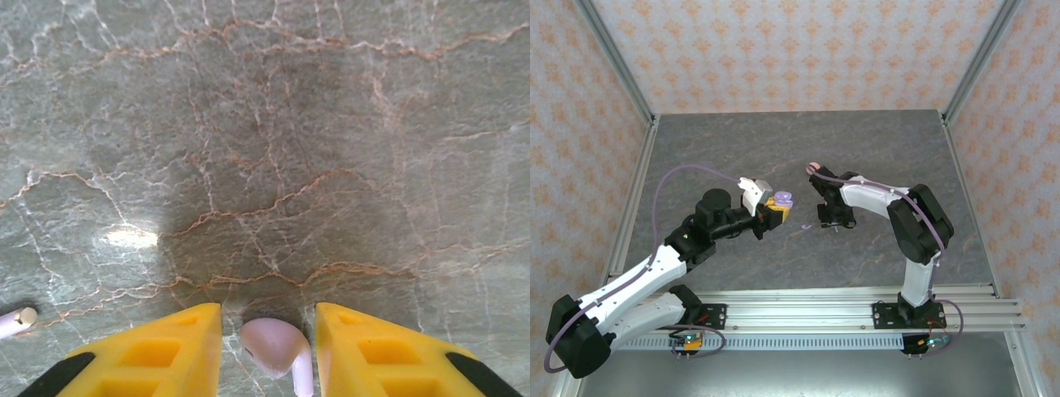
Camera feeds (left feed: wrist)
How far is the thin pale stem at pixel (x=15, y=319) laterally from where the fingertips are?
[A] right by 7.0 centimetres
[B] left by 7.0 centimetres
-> B
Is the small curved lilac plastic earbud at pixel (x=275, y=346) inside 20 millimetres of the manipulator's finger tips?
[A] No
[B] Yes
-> B
